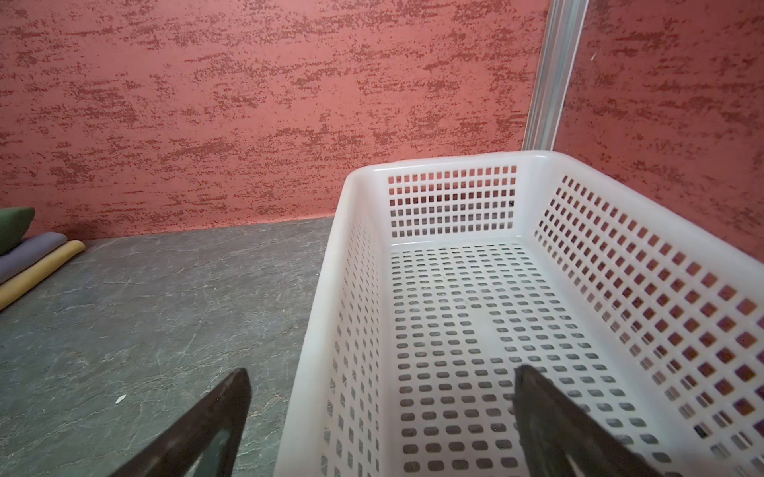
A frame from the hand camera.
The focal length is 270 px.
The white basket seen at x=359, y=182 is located 25.6cm from the end effector's fingertips.
